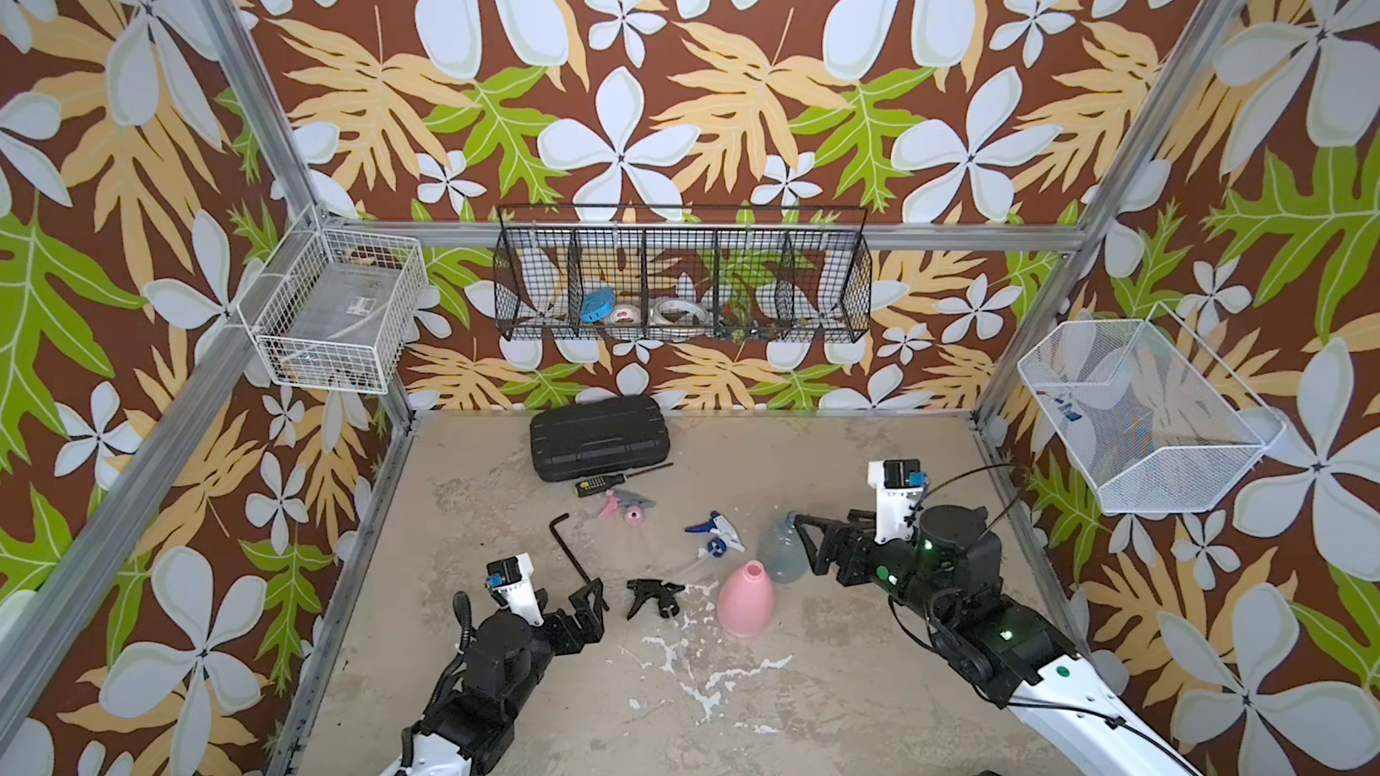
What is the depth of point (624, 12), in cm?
74.2
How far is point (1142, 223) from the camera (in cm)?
87.0
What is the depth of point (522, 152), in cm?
87.0
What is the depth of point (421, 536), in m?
1.057
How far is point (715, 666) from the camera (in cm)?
90.6
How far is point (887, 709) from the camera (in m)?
0.865
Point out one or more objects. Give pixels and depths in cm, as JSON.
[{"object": "pink grey spray nozzle", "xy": [634, 506], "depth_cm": 106.8}, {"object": "white tape roll", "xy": [681, 310], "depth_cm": 100.6}, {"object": "black plastic tool case", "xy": [607, 435], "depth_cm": 111.4}, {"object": "black yellow screwdriver", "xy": [598, 484], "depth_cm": 109.7}, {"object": "blue tape roll", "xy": [598, 306], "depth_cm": 96.9}]
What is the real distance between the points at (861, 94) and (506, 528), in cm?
84.6
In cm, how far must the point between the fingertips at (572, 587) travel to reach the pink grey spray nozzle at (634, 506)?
25.7
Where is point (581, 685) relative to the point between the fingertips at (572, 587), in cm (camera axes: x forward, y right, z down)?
6.3, 0.4, 15.8
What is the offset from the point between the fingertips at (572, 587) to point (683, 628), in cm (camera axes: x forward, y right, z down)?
9.8, 15.8, 8.2
